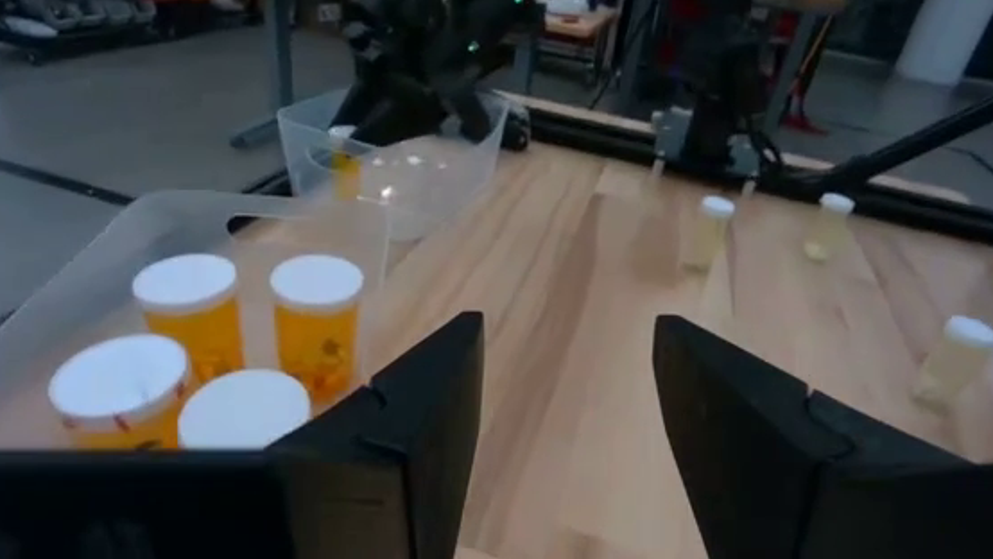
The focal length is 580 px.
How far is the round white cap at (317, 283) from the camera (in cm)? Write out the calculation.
Physical size ≈ 4.4 cm
Edge pixels: (271, 283), (362, 283)
Apparent size = 362 - 271 = 91 px
Distance = focal length · physical size / apparent size = 580 · 4.4 / 91 = 28.0 cm
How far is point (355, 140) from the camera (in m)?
0.462
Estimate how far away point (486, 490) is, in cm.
28.8
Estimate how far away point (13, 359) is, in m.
0.300
